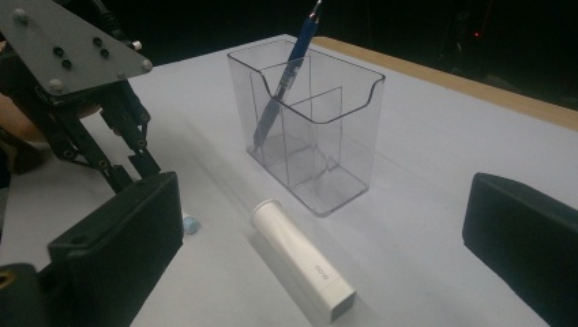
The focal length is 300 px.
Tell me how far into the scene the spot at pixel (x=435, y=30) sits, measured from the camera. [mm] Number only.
1559
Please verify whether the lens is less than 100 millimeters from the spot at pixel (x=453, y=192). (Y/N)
N
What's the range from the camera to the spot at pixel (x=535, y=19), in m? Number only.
1.560
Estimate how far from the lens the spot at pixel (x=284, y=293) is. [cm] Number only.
18.7
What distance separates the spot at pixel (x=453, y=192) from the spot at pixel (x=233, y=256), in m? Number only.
0.187
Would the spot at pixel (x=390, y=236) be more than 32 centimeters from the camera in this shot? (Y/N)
N
